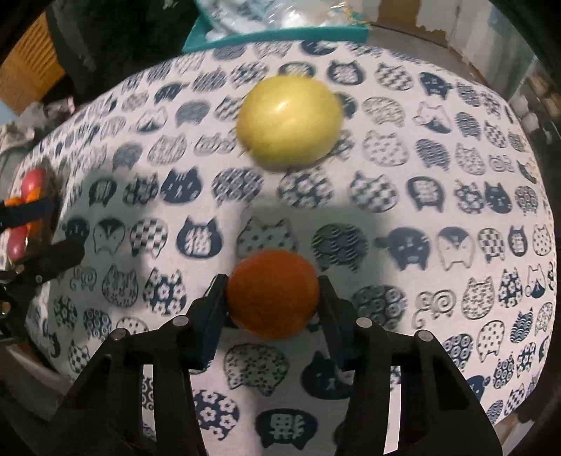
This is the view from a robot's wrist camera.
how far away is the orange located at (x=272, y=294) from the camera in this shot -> The orange located at (x=272, y=294) has a depth from the camera of 9.3 centimeters.
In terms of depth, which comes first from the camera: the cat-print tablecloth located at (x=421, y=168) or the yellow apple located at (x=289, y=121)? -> Of the cat-print tablecloth located at (x=421, y=168) and the yellow apple located at (x=289, y=121), the camera is closer to the yellow apple.
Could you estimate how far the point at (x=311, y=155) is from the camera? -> In this image, the depth of the point at (x=311, y=155) is roughly 13.8 centimeters.
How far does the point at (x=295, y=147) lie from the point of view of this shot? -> The distance from the camera to the point at (x=295, y=147) is 12.8 centimeters.
